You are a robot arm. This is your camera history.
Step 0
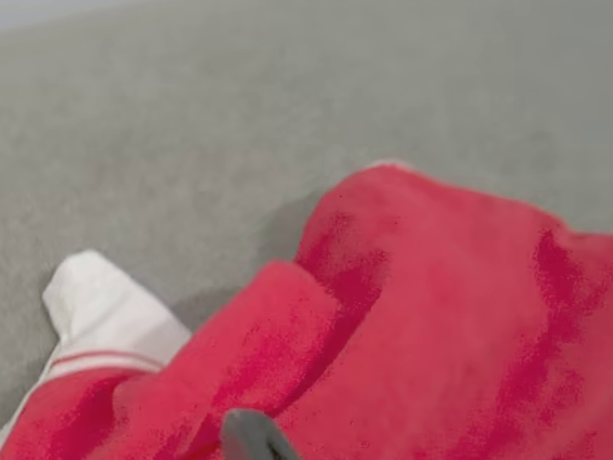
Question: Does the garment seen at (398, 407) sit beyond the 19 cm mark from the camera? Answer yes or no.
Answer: yes

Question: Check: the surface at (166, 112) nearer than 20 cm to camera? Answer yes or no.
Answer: no

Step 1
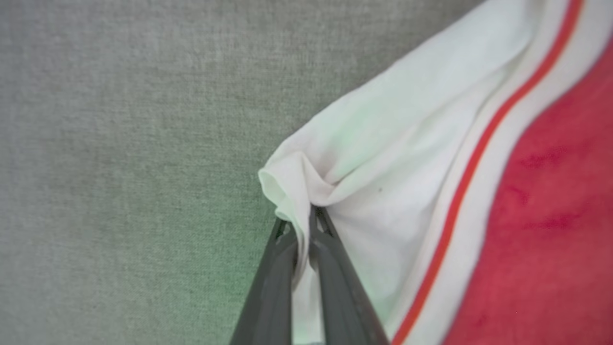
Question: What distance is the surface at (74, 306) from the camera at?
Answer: approximately 13.0 cm

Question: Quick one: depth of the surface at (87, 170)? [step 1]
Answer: approximately 11.3 cm

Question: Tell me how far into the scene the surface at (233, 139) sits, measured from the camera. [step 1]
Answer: approximately 10.4 cm

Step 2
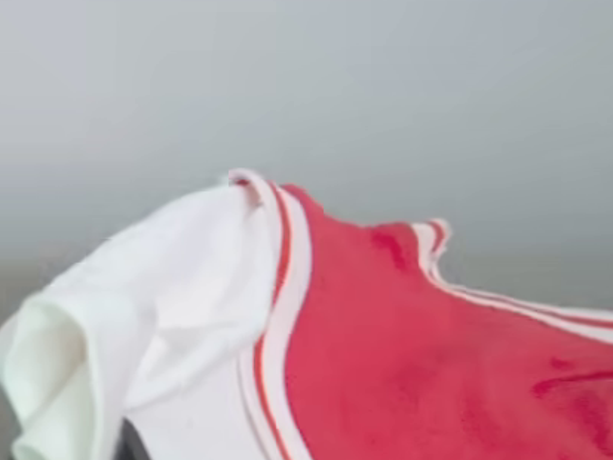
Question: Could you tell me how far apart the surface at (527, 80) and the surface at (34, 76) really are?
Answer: approximately 30.5 cm

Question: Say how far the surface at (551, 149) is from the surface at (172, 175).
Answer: approximately 26.0 cm

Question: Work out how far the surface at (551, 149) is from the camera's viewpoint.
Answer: approximately 57.6 cm

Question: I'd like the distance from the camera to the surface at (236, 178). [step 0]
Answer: approximately 35.0 cm

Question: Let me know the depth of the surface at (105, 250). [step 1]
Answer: approximately 12.0 cm

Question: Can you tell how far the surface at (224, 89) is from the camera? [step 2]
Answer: approximately 46.5 cm

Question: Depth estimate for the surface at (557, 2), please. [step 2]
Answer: approximately 48.2 cm

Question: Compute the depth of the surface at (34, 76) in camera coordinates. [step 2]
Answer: approximately 42.1 cm

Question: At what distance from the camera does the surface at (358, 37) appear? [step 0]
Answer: approximately 48.9 cm

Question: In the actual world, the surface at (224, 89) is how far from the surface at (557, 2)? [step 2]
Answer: approximately 19.0 cm

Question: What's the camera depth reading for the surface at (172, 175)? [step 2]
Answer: approximately 50.6 cm

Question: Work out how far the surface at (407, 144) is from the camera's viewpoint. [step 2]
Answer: approximately 53.8 cm

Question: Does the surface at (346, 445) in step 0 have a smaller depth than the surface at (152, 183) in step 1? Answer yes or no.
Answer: no

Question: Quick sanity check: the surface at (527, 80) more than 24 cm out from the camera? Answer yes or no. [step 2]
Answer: yes

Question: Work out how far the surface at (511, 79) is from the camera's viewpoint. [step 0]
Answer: approximately 51.9 cm

